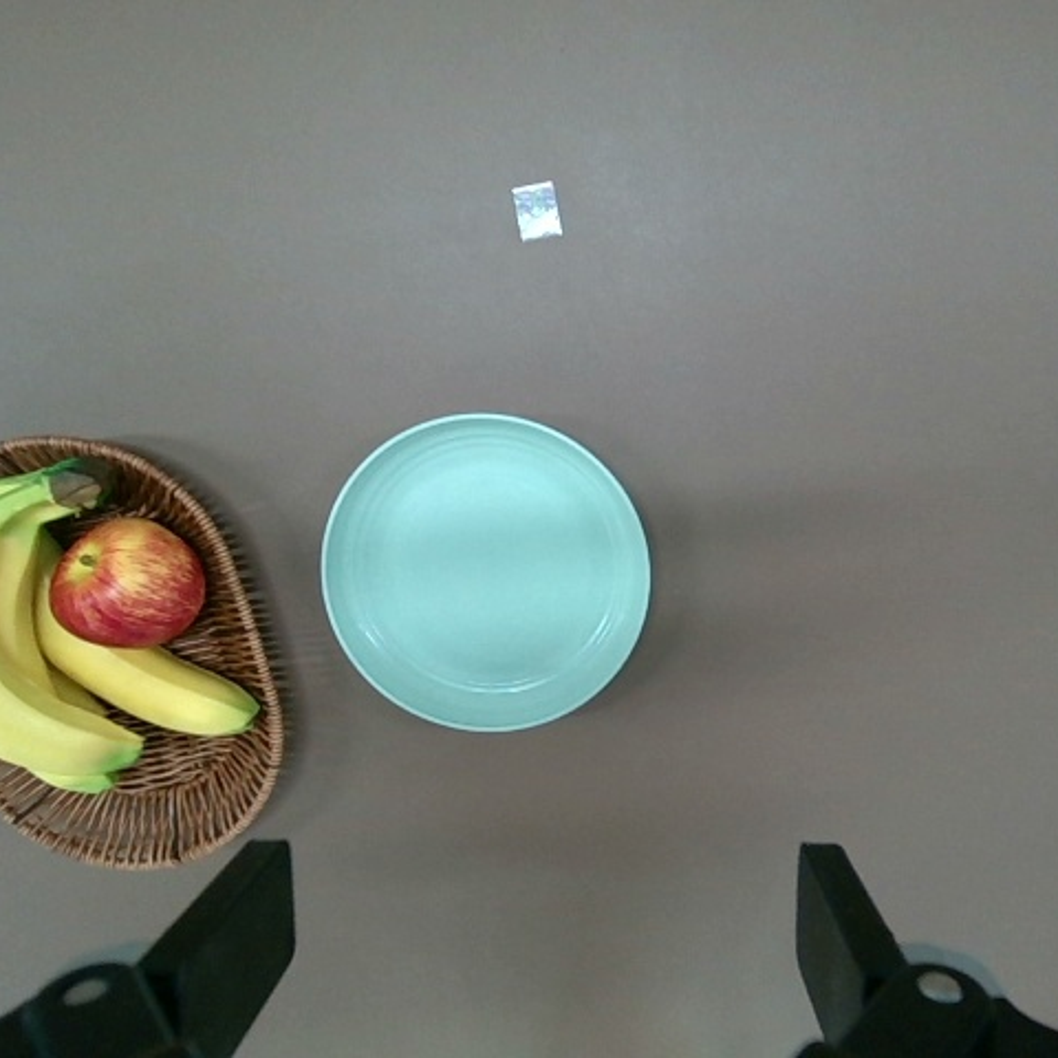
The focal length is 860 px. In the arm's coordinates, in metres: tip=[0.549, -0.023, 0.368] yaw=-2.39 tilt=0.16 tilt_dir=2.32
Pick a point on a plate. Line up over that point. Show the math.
Plate: pixel (488, 569)
Spot straight below the gripper: (584, 494)
Error right in the image: about -0.061 m
Error up in the image: about -0.047 m
Image right, in the arm's axes = (cos(yaw), sin(yaw)) = (cos(-2.39), sin(-2.39)) = (-0.731, -0.683)
Image up, in the arm's axes = (-sin(yaw), cos(yaw)) = (0.683, -0.731)
Move = error right * image right + error up * image up = -0.061 * (-0.731, -0.683) + (-0.047) * (0.683, -0.731) = (0.012, 0.076) m
Target = tip + move = (0.549, -0.023) + (0.012, 0.076) = (0.561, 0.053) m
Distance to move = sqrt(0.012^2 + 0.076^2) = 0.077 m
Lined up already (within 0.02 m)? 0.077 >= 0.02, so no
